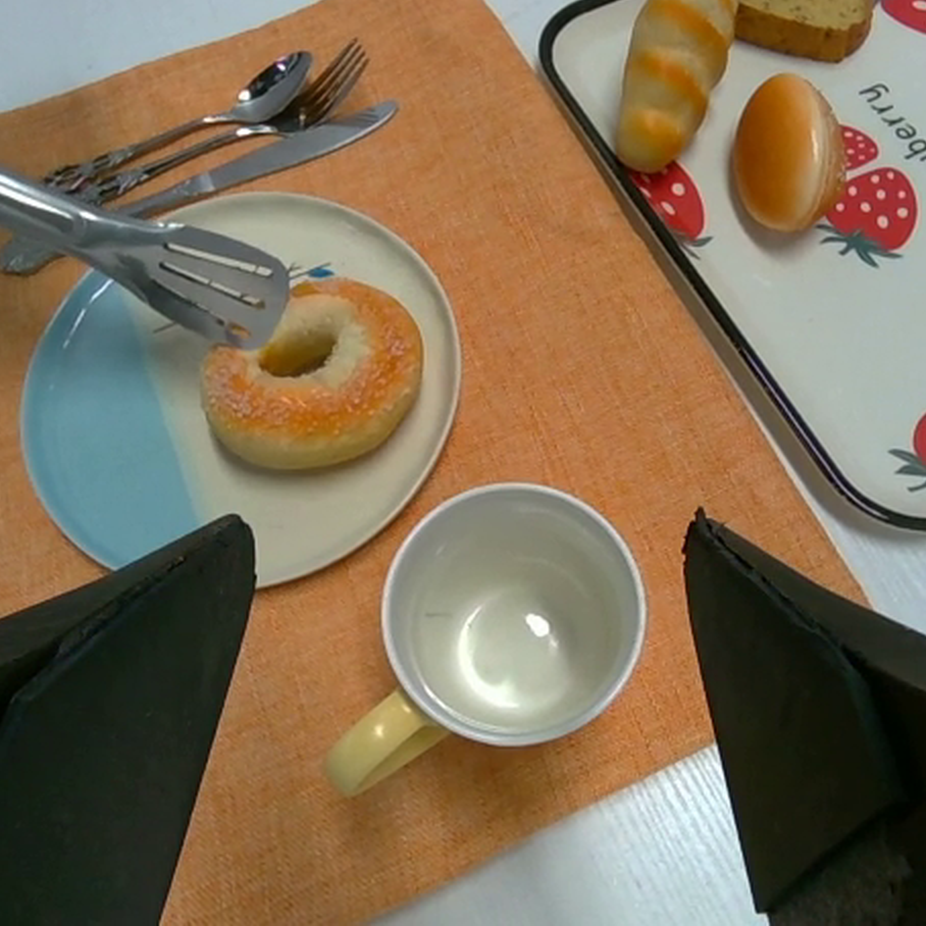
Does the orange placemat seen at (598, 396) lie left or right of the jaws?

Looks like right.

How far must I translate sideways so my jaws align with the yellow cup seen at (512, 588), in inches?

I'd say 0.4 in to the right.

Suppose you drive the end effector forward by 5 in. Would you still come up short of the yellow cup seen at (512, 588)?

no

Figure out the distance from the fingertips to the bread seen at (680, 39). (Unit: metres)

It's 0.341 m.

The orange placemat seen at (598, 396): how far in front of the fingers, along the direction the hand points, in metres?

I'd say 0.174 m.

